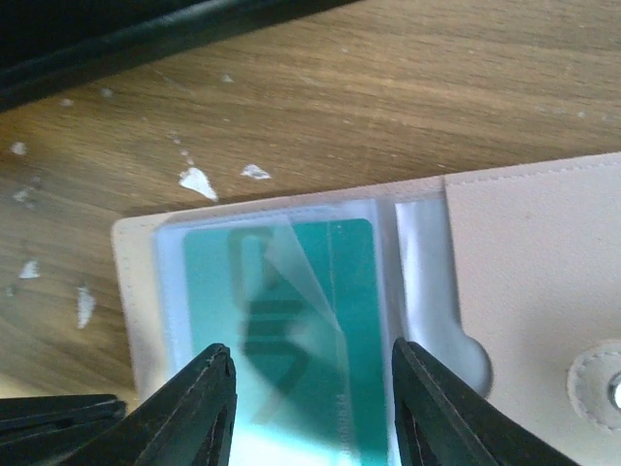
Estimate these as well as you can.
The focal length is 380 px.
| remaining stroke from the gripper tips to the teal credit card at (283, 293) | 1.7 centimeters. |
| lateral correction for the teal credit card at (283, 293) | 0.8 centimeters to the left. |
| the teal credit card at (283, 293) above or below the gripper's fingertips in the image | Above. |
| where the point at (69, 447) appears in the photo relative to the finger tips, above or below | Below. |
